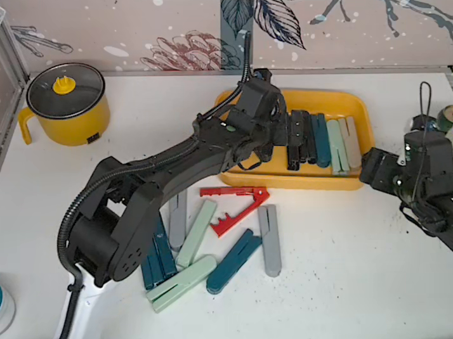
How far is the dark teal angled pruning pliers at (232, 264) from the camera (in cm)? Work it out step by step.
True span ≈ 13.7 cm
Edge pixels: (210, 293), (255, 236)
Apparent span = √((255 - 210)² + (293 - 236)²) = 73 px
Focal length ≈ 460 px
Depth = focal length × true span / apparent span = 460 × 13.7 / 73 = 86.3 cm
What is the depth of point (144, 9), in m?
1.13
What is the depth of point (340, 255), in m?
0.90
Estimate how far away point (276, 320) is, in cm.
83.8
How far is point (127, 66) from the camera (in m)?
1.27
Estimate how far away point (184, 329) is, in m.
0.83
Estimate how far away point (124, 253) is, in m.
0.54
